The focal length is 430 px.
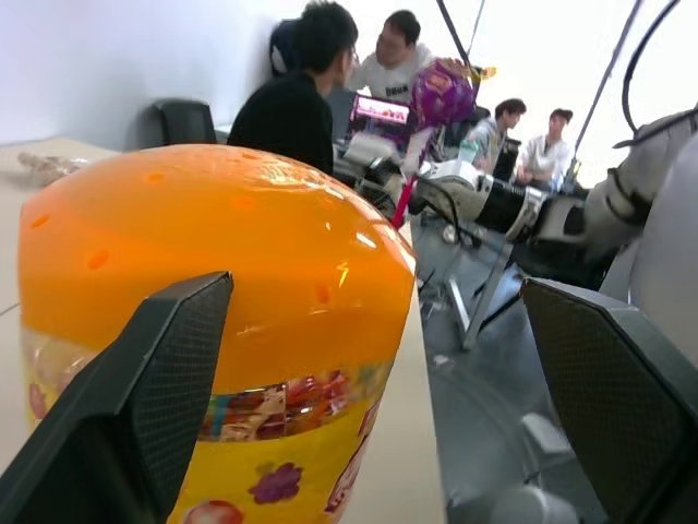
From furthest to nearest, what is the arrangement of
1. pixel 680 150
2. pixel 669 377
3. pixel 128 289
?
pixel 680 150
pixel 128 289
pixel 669 377

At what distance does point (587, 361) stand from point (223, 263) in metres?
0.08

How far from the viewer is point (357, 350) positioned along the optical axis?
0.13 m

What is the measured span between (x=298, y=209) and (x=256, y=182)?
1.6cm

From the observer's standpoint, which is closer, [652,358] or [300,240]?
[652,358]

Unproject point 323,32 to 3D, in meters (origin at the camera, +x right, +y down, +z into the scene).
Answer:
(-0.060, -0.552, 1.018)

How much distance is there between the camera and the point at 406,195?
1.291 feet

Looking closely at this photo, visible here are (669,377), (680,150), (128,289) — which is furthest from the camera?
(680,150)

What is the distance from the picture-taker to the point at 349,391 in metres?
0.14

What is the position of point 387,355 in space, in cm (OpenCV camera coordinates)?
(1.3, 3.1, 14.7)

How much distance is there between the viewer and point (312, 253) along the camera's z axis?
122 mm

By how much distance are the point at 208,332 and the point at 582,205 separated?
0.44m

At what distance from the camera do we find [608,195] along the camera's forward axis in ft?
1.31

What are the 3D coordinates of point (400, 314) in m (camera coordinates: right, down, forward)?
(0.017, 0.017, 0.143)

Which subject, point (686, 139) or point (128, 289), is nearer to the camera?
point (128, 289)

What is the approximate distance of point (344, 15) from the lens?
102.9 centimetres

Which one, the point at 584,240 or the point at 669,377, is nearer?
the point at 669,377

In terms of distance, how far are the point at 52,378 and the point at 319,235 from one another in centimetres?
8.2

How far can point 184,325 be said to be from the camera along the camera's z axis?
0.241ft

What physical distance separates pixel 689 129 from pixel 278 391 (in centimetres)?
38.0

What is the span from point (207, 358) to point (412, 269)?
0.290 feet

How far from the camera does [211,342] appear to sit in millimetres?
87

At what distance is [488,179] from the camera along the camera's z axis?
46.2cm
